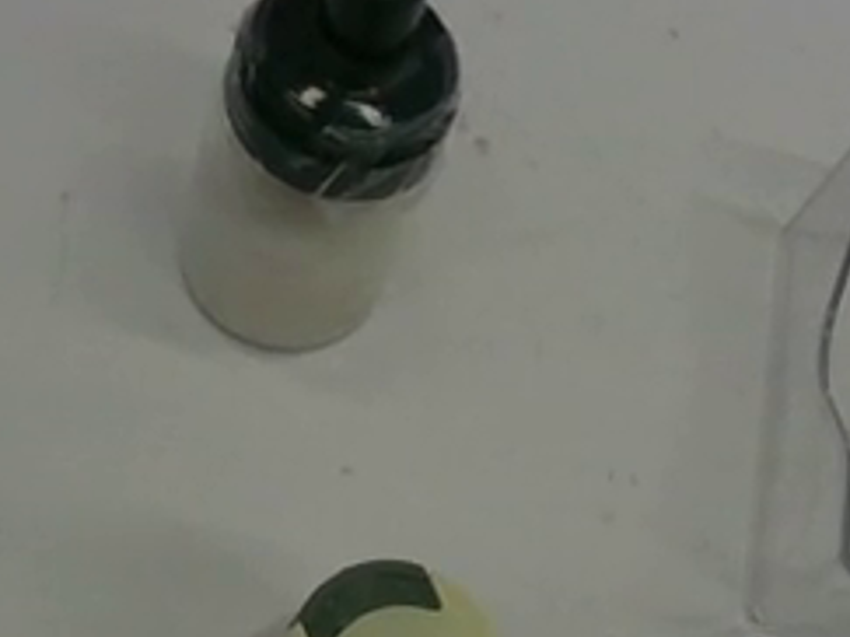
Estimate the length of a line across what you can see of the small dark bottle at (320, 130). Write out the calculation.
Real size ~ 5.2 cm
Edge pixels: (227, 102), (431, 165)
Size in pixels = sqrt((431 - 227)**2 + (165 - 102)**2) = 214 px
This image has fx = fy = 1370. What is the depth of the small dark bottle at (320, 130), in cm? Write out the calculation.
Distance from the camera = focal length * real size / size in pixels = 1370 * 5.2 / 214 = 33.3 cm
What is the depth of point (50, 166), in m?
0.43
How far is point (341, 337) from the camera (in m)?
0.42
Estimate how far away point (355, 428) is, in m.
0.42
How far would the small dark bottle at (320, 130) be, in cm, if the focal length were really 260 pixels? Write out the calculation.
Distance from the camera = focal length * real size / size in pixels = 260 * 5.2 / 214 = 6.3 cm
